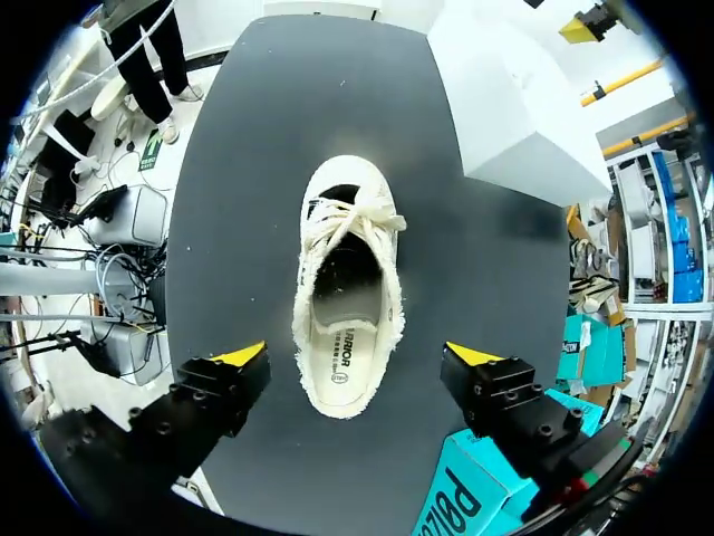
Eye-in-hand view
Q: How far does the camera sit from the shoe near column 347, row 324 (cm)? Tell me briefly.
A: About 18.1 cm.
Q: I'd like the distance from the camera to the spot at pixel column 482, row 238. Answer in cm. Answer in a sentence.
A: The depth is 29.4 cm.
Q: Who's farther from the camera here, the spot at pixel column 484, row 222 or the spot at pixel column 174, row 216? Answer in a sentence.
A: It's the spot at pixel column 484, row 222.
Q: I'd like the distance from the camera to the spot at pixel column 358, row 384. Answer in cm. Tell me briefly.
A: 21.5 cm from the camera.
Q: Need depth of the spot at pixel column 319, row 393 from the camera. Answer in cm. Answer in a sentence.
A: The depth is 20.3 cm.
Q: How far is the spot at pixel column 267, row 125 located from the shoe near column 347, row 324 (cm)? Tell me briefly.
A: Roughly 25.4 cm.
